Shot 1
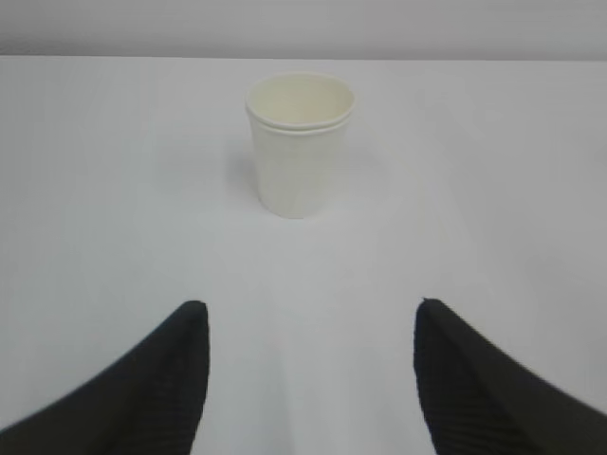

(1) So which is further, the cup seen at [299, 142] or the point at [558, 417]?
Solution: The cup seen at [299, 142].
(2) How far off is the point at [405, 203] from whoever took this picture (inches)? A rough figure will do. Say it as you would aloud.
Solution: Fourteen inches.
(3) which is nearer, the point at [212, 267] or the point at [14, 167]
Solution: The point at [212, 267].
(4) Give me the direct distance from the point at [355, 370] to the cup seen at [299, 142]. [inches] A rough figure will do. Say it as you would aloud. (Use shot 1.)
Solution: Five inches.
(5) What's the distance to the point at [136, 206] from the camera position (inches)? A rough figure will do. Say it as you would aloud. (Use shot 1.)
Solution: Thirteen inches.
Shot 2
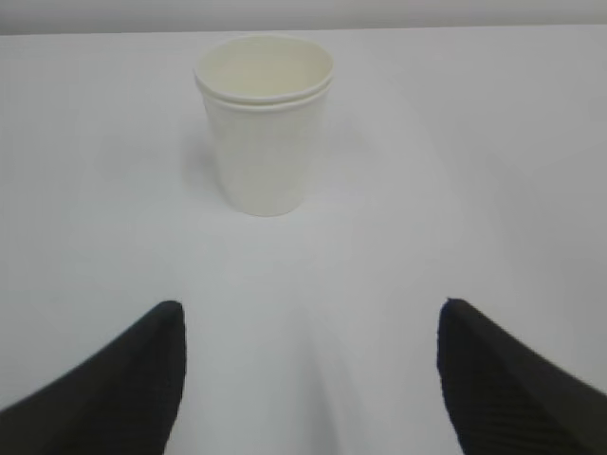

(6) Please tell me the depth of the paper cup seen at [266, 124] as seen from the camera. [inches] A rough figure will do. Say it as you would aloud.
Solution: Nine inches.
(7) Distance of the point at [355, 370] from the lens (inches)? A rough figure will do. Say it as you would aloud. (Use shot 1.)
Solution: Ten inches.
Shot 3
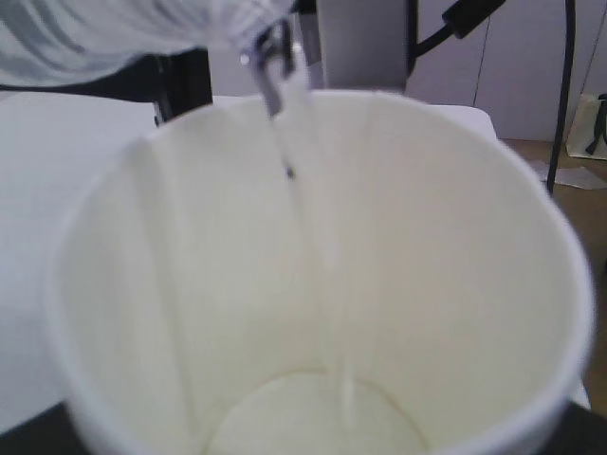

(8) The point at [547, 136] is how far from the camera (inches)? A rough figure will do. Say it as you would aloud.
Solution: Sixty-eight inches.
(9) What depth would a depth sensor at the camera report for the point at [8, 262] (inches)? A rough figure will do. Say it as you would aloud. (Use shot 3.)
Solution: Twelve inches.
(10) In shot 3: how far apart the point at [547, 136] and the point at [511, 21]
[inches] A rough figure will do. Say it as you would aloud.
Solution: Seventeen inches.
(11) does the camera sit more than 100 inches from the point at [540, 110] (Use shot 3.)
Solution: No.
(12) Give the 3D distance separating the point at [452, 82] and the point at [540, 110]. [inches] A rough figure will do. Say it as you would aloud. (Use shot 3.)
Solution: Thirteen inches.
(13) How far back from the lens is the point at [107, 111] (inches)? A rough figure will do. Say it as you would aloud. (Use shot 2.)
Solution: Fourteen inches.
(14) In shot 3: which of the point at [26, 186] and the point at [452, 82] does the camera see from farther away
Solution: The point at [452, 82].
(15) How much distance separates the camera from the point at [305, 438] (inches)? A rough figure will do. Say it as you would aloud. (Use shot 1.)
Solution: Nine inches.
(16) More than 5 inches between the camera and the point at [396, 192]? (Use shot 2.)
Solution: Yes.
